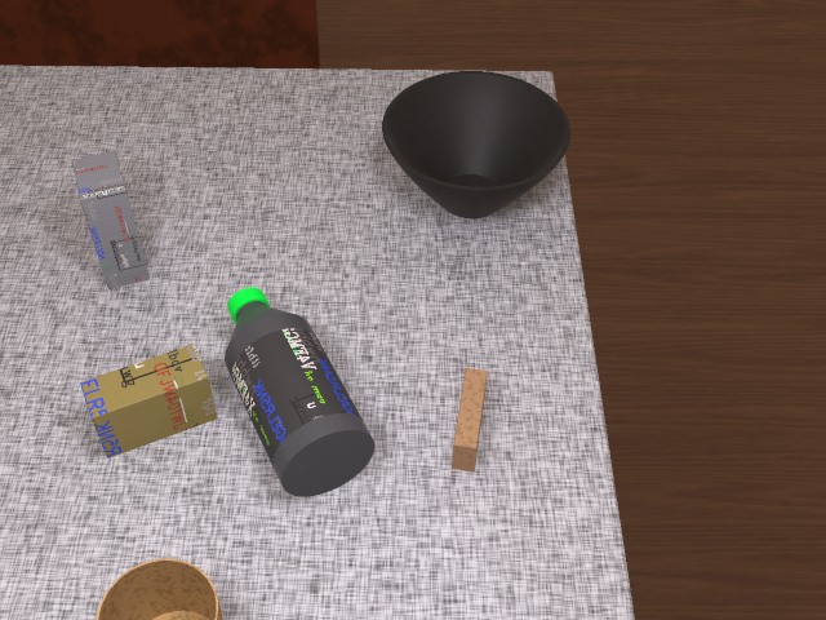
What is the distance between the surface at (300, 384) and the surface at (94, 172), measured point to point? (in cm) 24.7
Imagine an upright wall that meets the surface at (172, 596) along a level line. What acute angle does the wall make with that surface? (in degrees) 5
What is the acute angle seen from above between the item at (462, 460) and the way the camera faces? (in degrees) 8
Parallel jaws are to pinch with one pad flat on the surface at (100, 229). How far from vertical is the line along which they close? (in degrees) 90
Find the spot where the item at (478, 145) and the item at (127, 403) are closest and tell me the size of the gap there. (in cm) 22.5
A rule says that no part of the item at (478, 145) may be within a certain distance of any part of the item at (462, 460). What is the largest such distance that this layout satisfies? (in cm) 15.0
